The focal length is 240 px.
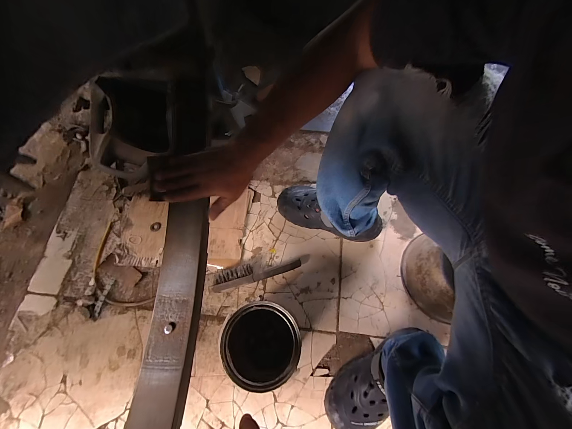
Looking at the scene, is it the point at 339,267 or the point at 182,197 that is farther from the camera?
the point at 339,267

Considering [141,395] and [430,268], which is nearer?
[141,395]

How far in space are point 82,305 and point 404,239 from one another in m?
0.848

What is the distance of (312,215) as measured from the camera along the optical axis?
0.628m

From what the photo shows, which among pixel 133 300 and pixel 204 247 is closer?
pixel 204 247

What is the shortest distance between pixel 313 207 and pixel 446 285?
0.333 metres

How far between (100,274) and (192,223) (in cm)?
41.1

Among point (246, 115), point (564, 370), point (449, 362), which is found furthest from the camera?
point (246, 115)

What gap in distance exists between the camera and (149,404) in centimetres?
32.5

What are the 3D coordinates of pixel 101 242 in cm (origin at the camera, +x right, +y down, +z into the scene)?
(-50.6, 7.8, 65.9)

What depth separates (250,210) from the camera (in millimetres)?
713

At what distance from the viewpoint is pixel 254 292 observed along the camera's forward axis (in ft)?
2.065

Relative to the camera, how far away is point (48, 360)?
569 millimetres

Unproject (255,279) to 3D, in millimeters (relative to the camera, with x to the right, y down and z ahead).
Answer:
(-78, 163, 606)

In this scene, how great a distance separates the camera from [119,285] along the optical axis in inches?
24.66

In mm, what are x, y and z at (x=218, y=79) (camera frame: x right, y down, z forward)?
(-182, -362, 645)

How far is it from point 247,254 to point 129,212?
1.190 ft

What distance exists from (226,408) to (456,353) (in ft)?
1.625

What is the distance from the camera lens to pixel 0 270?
63.1 cm

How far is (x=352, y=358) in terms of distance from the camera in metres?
0.578

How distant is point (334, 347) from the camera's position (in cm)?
58.4

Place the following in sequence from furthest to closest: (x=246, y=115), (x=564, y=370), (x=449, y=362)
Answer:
(x=246, y=115), (x=449, y=362), (x=564, y=370)

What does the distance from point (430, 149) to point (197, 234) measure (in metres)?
0.380
